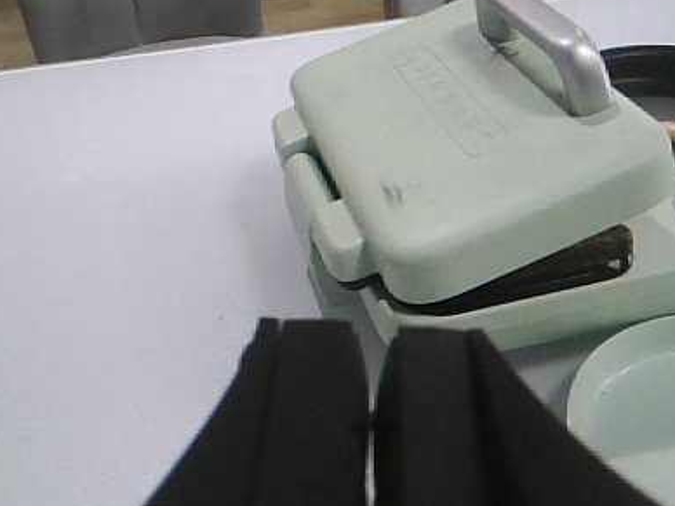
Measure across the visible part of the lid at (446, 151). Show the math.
Actual size: about 17.9 cm
Endpoints: (308, 210), (607, 83)
Apparent size = sqrt((607 - 308)^2 + (210 - 83)^2) = 325 px
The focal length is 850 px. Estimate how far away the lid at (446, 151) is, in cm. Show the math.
Distance = focal length * actual size / apparent size = 850 * 17.9 / 325 = 46.8 cm
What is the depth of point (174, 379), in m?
0.485
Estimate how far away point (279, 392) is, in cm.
9.4
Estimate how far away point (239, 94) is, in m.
0.819
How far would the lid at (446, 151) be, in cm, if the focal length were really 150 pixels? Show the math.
Distance = focal length * actual size / apparent size = 150 * 17.9 / 325 = 8.3 cm
